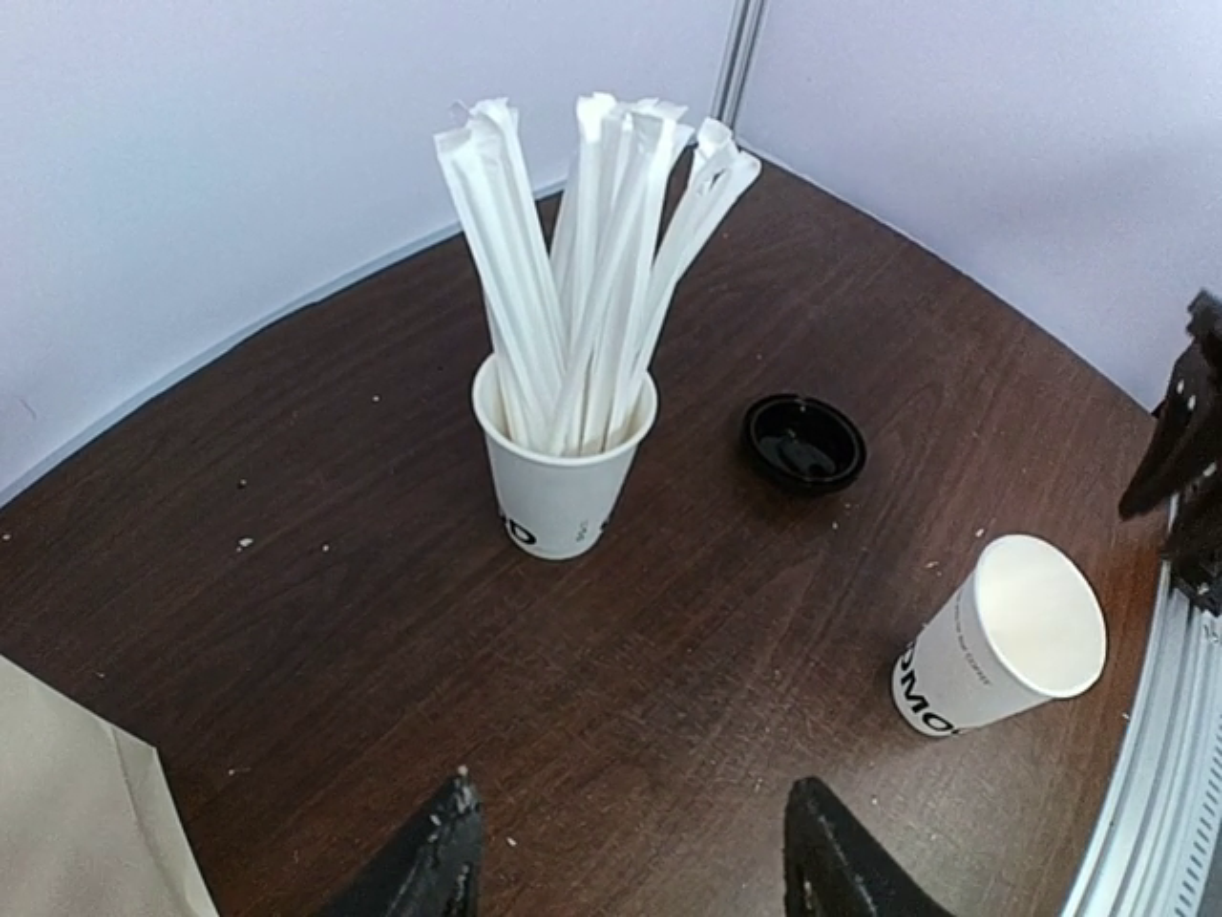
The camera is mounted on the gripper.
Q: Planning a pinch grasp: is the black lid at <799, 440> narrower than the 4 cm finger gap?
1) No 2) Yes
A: 1
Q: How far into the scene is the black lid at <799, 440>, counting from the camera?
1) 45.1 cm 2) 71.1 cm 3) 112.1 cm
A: 1
